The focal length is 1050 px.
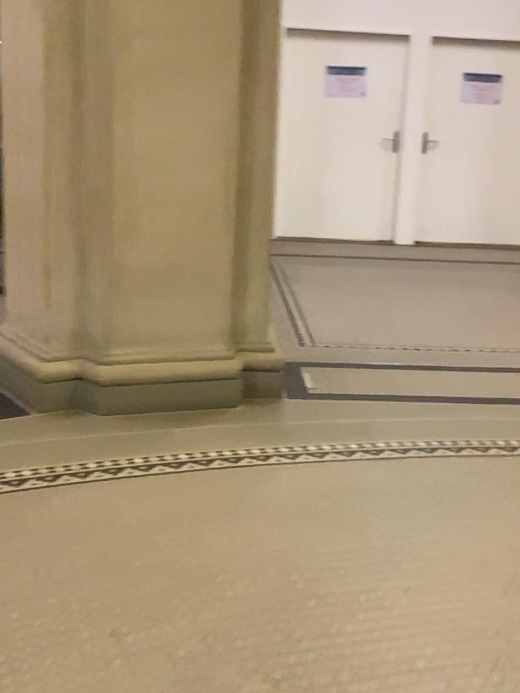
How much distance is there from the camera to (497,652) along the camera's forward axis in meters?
2.88

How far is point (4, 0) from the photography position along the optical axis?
4603 millimetres

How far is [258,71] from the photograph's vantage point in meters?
4.90

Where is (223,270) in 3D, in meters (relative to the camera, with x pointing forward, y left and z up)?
(4.93, 0.17, 0.36)

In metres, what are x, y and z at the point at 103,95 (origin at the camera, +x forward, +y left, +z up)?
(4.63, 0.68, 1.09)

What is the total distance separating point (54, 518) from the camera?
3664 mm

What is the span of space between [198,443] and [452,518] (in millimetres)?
1175

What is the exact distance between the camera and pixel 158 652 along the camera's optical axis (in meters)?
2.83

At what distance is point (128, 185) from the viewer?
472 cm

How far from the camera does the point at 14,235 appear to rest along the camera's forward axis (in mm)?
4847

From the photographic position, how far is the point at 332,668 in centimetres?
279

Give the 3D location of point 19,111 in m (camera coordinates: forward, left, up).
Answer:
(4.73, 1.07, 1.05)

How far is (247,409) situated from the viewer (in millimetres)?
4898

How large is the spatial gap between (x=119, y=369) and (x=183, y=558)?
1652mm
